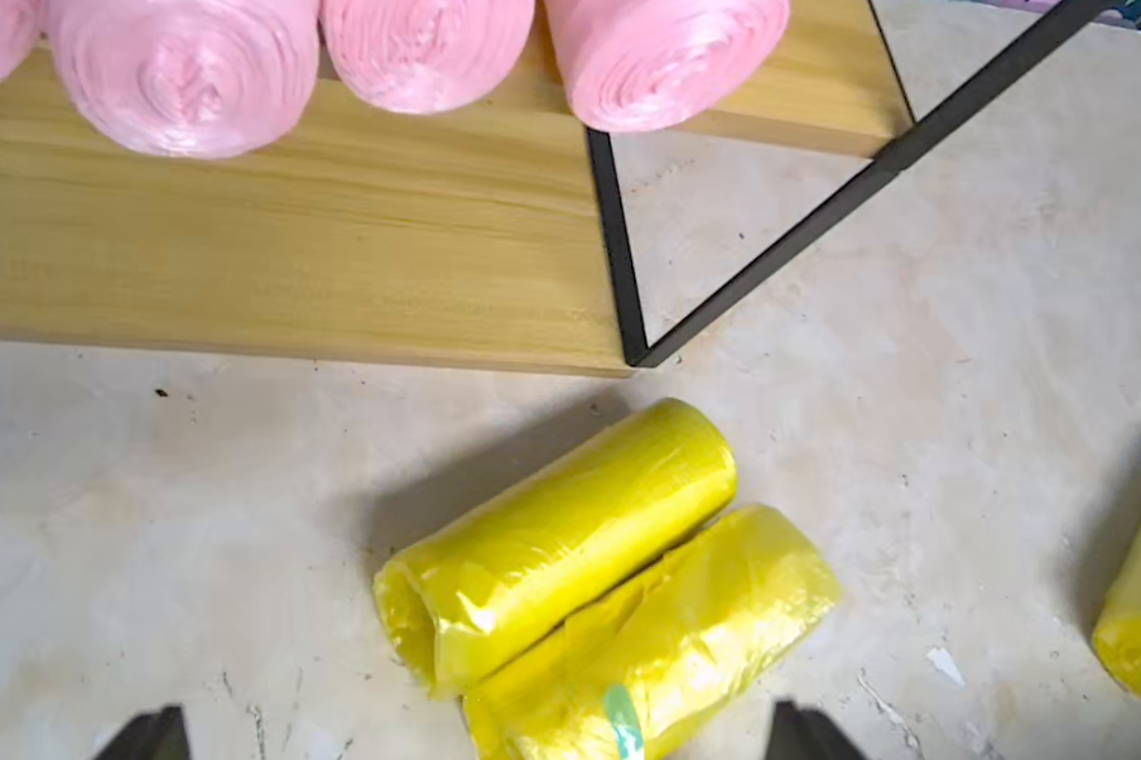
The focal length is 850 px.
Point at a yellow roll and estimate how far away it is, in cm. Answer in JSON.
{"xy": [471, 596], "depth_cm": 27.8}
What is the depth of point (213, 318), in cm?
33.4
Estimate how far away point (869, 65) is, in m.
0.261
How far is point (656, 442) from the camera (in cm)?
33.5
